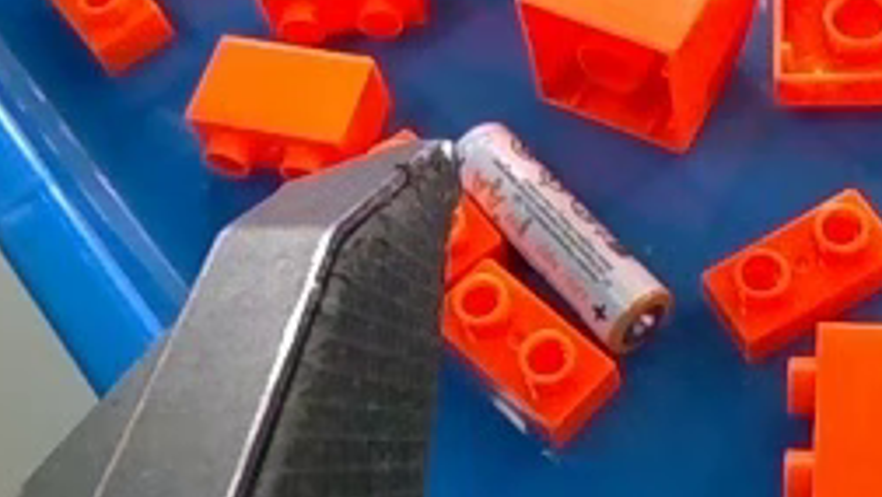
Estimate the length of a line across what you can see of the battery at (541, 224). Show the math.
Real span ≈ 4.3 cm
Opposite edges: (457, 140), (648, 331)
Span in the image = √((648 - 457)² + (331 - 140)²) = 270 px
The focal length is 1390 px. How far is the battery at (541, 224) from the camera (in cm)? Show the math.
Depth = focal length · real span / span in the image = 1390 · 4.3 / 270 = 22.1 cm
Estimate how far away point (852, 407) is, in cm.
18.7
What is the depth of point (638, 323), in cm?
20.5
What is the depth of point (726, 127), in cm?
22.8
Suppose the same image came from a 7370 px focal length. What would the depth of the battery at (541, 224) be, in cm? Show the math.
Depth = focal length · real span / span in the image = 7370 · 4.3 / 270 = 117.4 cm
